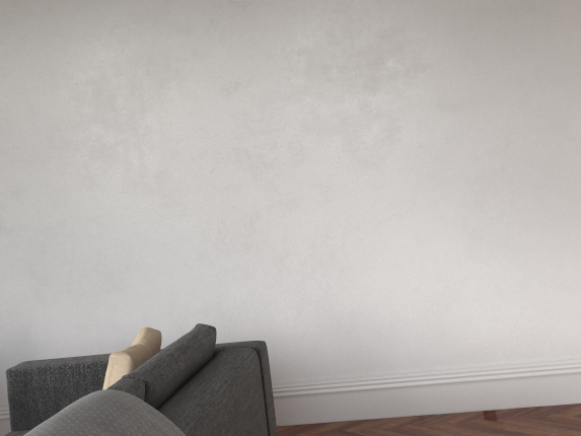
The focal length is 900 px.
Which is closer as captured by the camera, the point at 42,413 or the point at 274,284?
the point at 42,413

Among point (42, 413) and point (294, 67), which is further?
point (294, 67)

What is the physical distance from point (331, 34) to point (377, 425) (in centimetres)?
218

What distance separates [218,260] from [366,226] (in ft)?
2.88

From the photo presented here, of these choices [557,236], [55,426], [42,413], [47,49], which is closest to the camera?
[55,426]

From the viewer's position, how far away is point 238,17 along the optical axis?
5.13m

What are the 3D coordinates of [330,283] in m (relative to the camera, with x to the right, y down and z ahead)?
(0.22, 0.37, 5.13)

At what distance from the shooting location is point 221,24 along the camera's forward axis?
5.15 m

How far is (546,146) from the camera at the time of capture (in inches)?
195

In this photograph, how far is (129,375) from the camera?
9.87ft

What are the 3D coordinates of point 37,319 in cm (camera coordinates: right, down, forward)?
(-152, 61, 537)

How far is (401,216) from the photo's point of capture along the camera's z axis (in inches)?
199

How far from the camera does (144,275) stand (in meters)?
5.27

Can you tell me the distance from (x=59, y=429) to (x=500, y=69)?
346 cm

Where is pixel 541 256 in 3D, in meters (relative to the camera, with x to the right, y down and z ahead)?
(1.38, 0.21, 4.98)

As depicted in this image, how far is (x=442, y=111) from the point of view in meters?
5.01

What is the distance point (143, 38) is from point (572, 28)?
2410mm

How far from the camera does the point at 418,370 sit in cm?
509

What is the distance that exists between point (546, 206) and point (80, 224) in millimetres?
2668

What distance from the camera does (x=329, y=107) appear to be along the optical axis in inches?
200

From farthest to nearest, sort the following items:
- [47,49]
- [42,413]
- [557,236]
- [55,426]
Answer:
[47,49]
[557,236]
[42,413]
[55,426]

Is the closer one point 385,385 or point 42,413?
point 42,413

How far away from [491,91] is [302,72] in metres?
1.05
